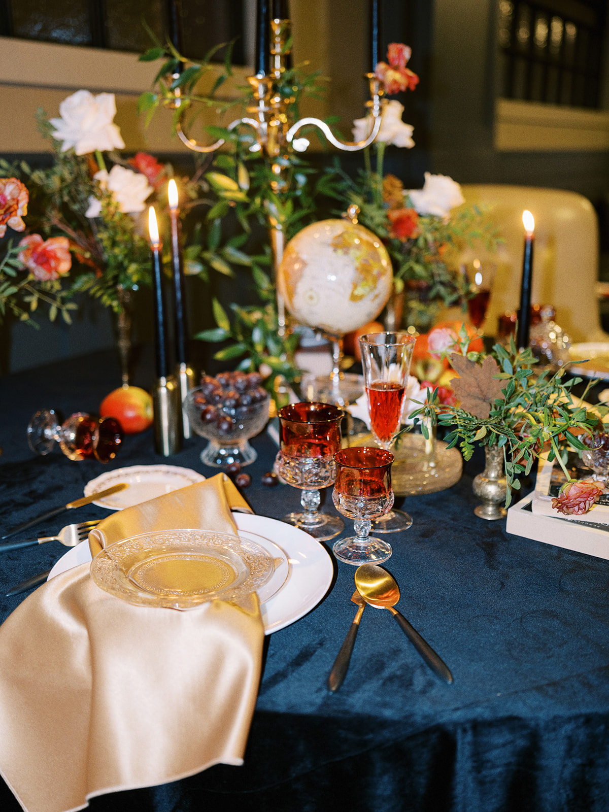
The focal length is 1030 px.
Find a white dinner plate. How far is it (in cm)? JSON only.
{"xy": [295, 584], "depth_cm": 100.5}
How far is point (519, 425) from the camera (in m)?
1.130
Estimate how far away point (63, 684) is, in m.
0.914
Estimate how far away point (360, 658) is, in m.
0.930
